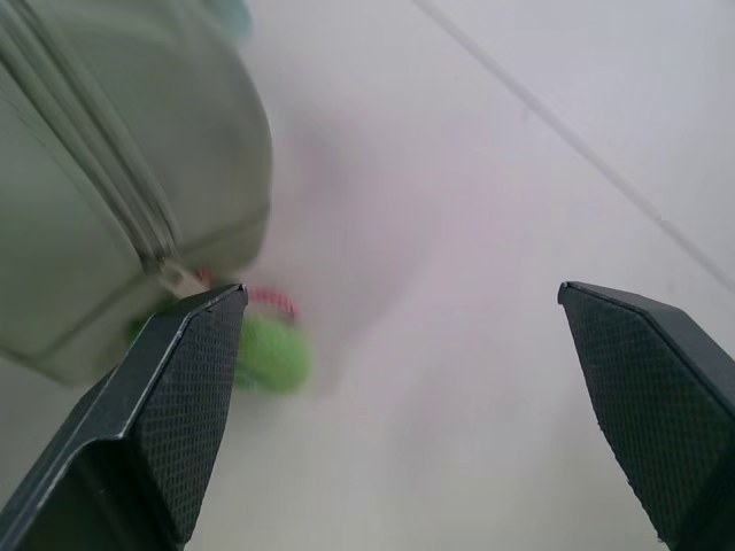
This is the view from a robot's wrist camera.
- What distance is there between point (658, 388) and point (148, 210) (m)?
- 0.111 m.
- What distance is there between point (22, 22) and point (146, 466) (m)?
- 0.090 m.
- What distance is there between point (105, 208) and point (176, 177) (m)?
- 0.018 m.
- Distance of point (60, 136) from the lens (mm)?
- 93 mm.
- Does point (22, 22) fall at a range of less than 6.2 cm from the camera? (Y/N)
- N.
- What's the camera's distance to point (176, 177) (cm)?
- 11.3 cm.
